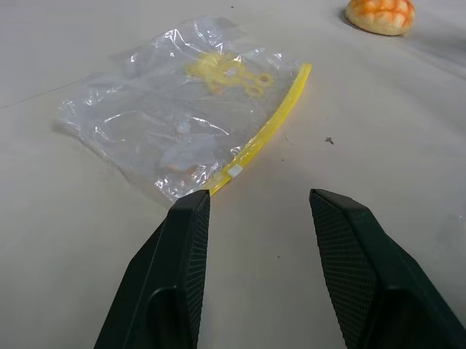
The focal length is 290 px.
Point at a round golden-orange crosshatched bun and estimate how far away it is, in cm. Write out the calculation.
Location: (387, 17)
Edges: (347, 17), (413, 17)
Span in pixels = 413 - 347 = 66 px
True span ≈ 9.0 cm
Distance from the camera = focal length · true span / span in pixels = 290 · 9.0 / 66 = 39.5 cm
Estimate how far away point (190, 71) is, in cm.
27.8
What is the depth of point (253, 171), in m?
0.211
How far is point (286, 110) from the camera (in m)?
0.255
